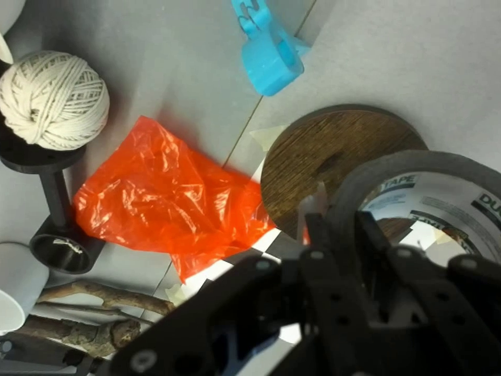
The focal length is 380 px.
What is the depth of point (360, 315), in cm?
9.1
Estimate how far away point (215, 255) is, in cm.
44.5
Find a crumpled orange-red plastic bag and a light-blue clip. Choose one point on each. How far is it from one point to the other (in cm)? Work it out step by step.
Crumpled orange-red plastic bag: at (165, 193), depth ~ 38.9 cm
Light-blue clip: at (269, 60), depth ~ 21.5 cm
Gap across the image ~ 12.9 cm
Depth gap = 38.9 - 21.5 = 17.4 cm
Total distance = sqrt(gap across the image**2 + depth gap**2) = sqrt(12.9**2 + 17.4**2) = 21.7 cm
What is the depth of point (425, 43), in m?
0.308
